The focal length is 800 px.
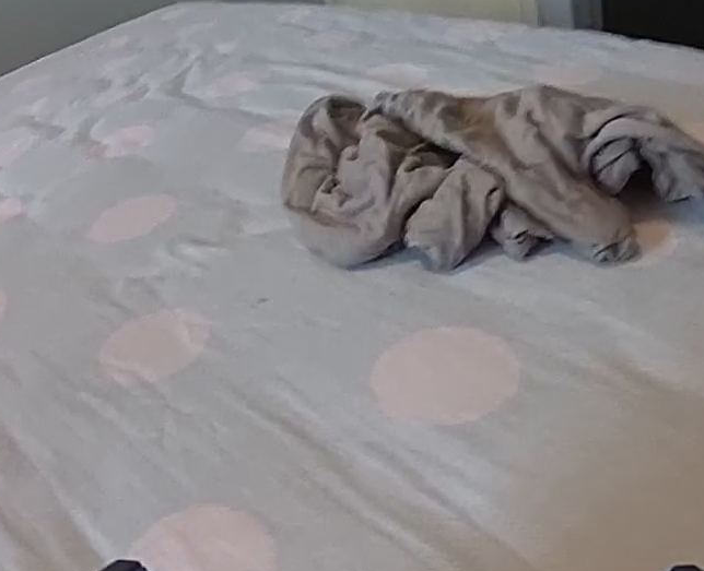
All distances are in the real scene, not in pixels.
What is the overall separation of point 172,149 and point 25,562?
46.6 cm

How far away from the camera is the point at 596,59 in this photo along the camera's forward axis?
72.7cm

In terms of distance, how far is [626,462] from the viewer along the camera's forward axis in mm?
316

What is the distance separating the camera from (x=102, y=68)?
111.0cm

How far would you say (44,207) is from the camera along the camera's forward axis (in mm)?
685

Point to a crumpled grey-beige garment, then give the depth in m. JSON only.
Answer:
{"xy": [489, 177], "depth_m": 0.458}

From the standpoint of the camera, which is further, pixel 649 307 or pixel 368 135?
pixel 368 135

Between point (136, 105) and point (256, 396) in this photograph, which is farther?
point (136, 105)

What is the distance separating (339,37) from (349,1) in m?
1.630

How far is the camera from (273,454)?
0.364 m

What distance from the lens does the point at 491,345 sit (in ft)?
1.308

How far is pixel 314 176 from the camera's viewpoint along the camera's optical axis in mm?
532

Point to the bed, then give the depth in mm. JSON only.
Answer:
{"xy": [532, 461], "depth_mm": 329}

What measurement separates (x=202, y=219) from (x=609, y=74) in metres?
0.371

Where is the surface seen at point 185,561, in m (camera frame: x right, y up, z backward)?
(-0.070, -0.112, -0.322)

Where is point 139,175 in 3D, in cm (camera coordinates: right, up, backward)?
(-18.4, 9.8, -69.7)

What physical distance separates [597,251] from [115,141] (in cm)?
52.2

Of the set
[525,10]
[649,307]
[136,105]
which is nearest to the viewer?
[649,307]

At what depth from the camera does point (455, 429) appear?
354mm
